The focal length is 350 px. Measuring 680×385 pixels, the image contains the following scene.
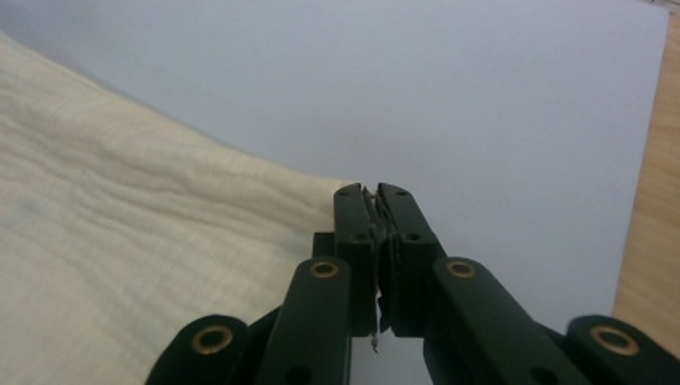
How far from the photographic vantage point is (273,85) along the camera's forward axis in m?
0.210

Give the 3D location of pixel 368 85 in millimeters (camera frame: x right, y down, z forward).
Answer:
(17, -65, 212)

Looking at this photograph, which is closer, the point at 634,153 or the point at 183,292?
the point at 183,292

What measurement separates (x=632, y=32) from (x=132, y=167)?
0.335 meters

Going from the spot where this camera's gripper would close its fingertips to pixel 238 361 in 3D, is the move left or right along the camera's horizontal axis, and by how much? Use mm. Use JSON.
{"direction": "left", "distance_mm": 25}

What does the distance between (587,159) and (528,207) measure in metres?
0.051

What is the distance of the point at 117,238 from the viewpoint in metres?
0.149

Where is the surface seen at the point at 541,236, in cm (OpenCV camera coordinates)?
(9.3, 2.1, 16.1)

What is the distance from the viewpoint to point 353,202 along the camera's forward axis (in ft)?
0.349

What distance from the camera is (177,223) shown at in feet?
0.518

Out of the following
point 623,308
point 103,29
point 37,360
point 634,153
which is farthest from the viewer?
point 103,29

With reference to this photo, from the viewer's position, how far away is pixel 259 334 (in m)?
0.064

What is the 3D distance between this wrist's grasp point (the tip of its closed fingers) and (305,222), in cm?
5.3

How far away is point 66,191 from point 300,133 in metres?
0.117

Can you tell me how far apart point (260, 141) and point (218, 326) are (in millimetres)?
136

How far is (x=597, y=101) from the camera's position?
0.208 metres

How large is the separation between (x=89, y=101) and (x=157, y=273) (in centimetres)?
12.3

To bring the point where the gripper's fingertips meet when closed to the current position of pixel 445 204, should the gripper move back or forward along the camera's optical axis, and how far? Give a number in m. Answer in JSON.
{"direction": "forward", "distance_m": 0.056}

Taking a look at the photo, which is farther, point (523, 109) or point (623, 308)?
point (523, 109)

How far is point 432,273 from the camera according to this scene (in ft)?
0.245

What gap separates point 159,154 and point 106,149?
0.095 feet

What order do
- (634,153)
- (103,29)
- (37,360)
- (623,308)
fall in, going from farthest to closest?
(103,29) → (634,153) → (623,308) → (37,360)

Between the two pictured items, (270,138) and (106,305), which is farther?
(270,138)

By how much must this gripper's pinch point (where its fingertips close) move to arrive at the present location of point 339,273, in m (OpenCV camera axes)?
(-0.009, 0.011, -0.039)

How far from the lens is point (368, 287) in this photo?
82mm

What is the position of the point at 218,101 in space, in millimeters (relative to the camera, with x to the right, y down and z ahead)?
(-70, -52, 202)

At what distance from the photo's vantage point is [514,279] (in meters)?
0.149
